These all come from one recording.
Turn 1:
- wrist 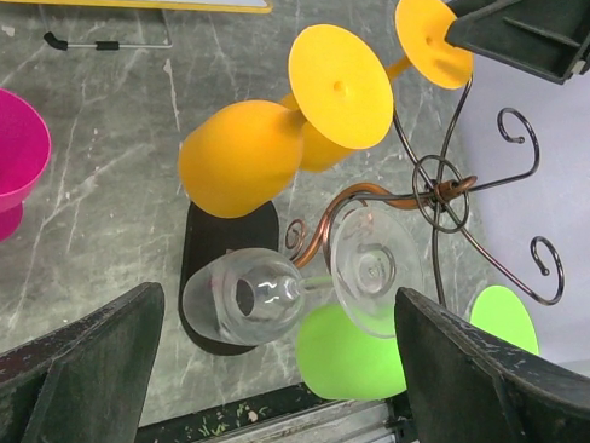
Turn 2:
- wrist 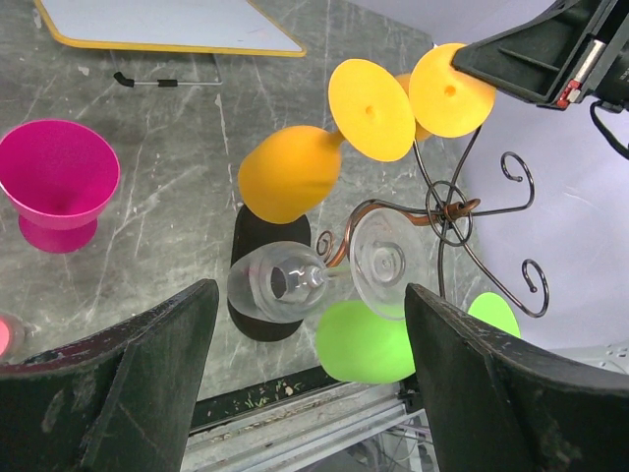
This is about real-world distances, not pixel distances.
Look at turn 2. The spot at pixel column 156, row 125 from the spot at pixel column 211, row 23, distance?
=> Around 15.1 cm.
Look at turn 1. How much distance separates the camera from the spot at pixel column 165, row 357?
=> Roughly 50.8 cm.
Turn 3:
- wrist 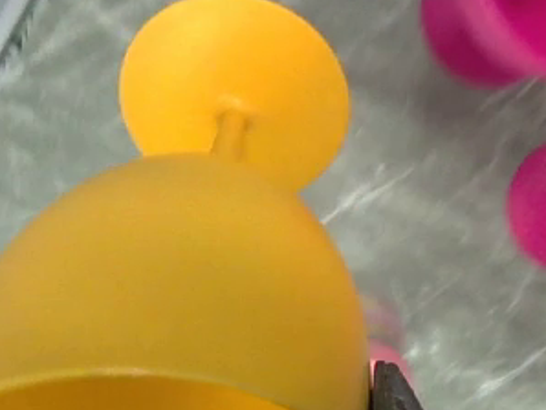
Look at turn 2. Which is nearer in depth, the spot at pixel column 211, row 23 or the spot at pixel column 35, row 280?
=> The spot at pixel column 35, row 280, by the look of it.
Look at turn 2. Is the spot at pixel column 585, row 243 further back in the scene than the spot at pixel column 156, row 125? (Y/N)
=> Y
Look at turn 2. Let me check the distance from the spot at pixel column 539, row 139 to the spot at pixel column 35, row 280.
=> Just about 92.2 cm.
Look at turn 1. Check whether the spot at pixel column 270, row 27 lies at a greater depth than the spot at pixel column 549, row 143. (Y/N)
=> N
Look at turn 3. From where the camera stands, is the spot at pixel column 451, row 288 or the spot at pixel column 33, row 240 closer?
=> That would be the spot at pixel column 33, row 240.
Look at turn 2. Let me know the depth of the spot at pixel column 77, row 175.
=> 36.7 cm or so.
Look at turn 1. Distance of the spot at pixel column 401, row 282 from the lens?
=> The spot at pixel column 401, row 282 sits about 25.9 cm away.
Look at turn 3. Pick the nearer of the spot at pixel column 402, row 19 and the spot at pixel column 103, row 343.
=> The spot at pixel column 103, row 343 is nearer the lens.
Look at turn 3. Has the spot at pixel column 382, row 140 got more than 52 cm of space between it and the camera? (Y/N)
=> N
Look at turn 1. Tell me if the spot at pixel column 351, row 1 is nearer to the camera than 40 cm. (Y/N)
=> N
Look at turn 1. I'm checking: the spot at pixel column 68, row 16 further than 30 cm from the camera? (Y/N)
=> Y
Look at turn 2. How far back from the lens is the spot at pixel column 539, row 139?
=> Approximately 81.9 cm.
